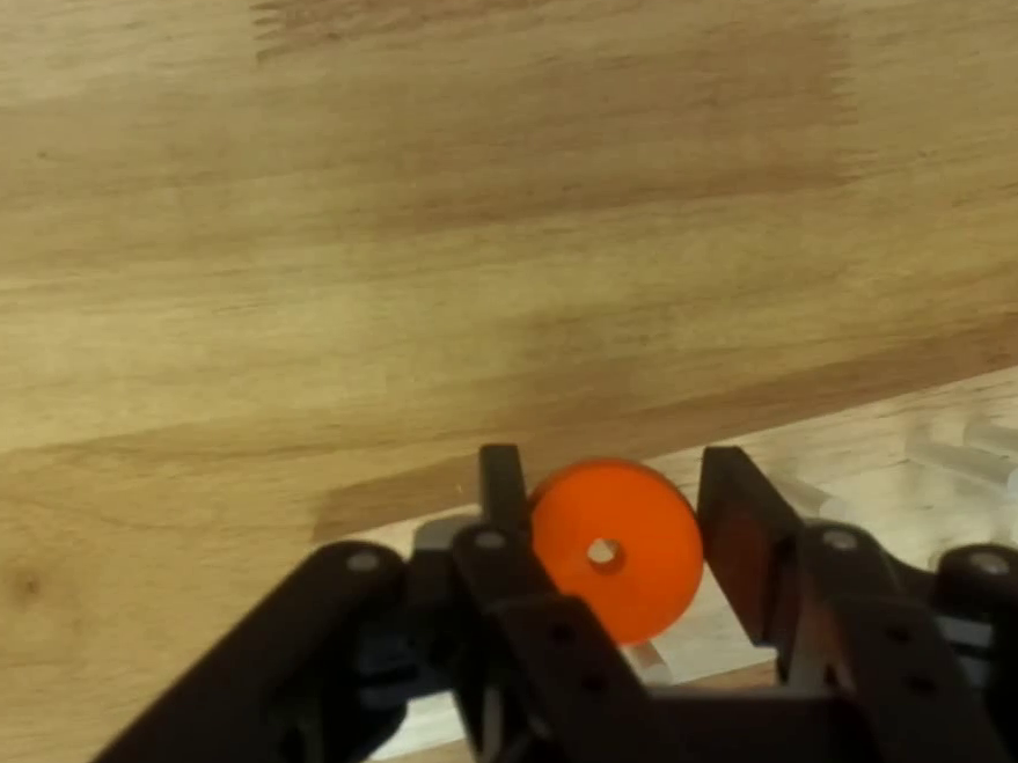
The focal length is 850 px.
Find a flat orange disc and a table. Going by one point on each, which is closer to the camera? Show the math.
Flat orange disc: at (653, 550), depth ≈ 16.9 cm
Table: at (117, 273), depth ≈ 19.7 cm
Compare the depths: 16.9 < 19.7
Closer to the camera: flat orange disc
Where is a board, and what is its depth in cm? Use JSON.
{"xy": [858, 446], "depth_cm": 20.6}
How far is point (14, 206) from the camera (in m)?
0.19
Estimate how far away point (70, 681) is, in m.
0.21
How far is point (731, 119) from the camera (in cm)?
19.7
